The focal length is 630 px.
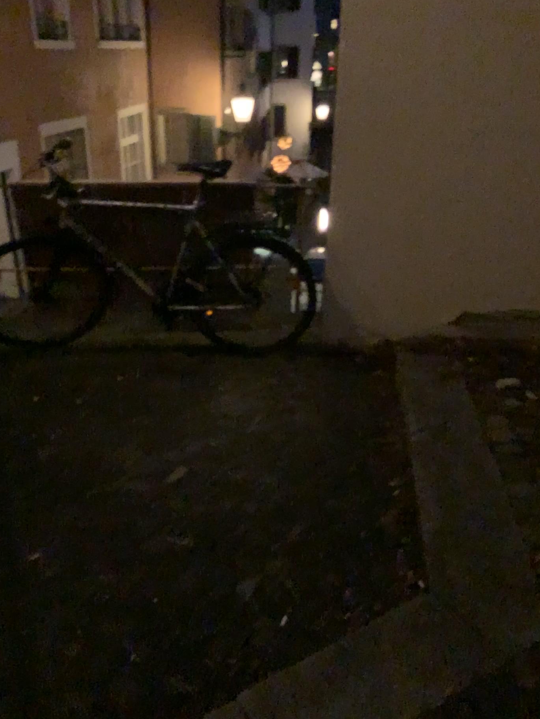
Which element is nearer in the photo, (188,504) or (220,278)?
(188,504)

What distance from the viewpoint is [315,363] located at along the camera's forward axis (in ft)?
11.3

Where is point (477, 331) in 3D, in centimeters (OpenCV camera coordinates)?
(111, -15, 341)

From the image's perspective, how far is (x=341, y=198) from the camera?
10.4ft

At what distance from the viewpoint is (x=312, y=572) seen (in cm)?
206

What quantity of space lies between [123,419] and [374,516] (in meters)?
1.25

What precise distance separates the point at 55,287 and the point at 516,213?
2.44 m

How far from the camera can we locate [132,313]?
12.0ft

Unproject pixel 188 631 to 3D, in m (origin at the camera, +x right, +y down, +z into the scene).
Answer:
(-0.23, 0.78, 1.84)

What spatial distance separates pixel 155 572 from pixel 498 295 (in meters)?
2.25

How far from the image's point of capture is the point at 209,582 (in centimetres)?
203

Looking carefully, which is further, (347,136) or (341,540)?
(347,136)

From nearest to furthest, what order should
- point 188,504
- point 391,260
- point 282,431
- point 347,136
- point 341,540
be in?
1. point 341,540
2. point 188,504
3. point 282,431
4. point 347,136
5. point 391,260

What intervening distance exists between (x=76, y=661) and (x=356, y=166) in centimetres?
243

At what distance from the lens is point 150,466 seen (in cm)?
258

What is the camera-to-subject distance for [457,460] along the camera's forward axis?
244cm

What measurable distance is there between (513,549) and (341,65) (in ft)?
7.24

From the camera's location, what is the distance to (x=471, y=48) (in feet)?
9.27

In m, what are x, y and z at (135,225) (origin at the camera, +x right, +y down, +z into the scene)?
(-0.72, -0.72, 3.35)

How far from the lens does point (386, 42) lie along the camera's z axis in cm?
285

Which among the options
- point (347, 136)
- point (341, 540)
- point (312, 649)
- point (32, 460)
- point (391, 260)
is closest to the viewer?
point (312, 649)

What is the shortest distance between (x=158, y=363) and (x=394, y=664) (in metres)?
2.16

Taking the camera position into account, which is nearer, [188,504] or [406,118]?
[188,504]
